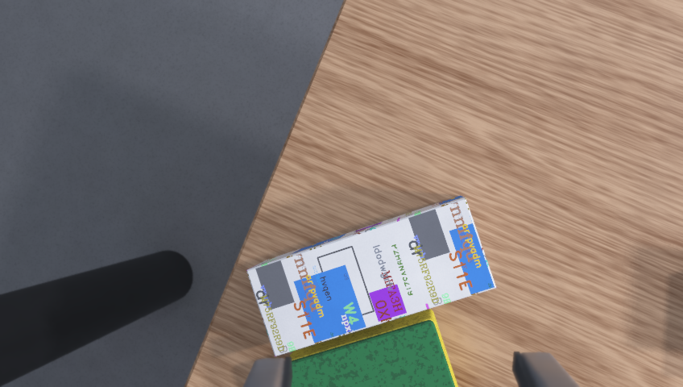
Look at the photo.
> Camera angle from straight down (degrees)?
Roughly 8 deg
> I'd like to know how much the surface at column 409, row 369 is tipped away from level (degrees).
Roughly 0 deg
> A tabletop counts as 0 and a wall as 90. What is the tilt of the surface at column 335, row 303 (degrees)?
Roughly 0 deg
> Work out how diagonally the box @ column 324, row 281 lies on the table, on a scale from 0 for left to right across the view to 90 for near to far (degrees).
Roughly 19 deg
